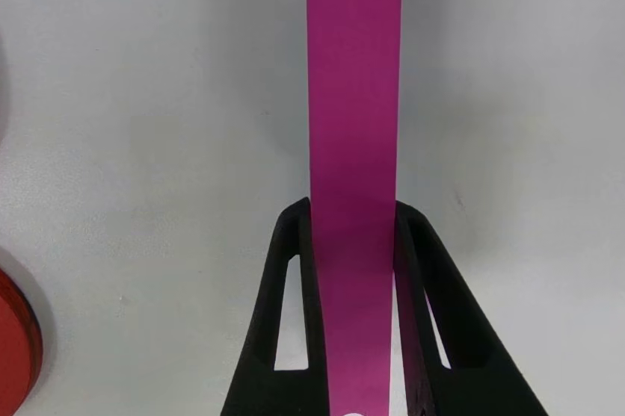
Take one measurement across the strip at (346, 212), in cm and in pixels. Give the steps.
Physical size ≈ 1.9 cm
Edges: (312, 212), (394, 212)
Size in the image = 394 - 312 = 82 px
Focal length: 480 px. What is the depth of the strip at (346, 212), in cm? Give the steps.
Depth = focal length · physical size / size in the image = 480 · 1.9 / 82 = 11.1 cm
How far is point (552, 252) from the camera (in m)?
0.150
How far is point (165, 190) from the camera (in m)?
0.136
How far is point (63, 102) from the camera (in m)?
0.126
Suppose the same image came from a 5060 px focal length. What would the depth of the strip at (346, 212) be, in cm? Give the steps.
Depth = focal length · physical size / size in the image = 5060 · 1.9 / 82 = 117.2 cm
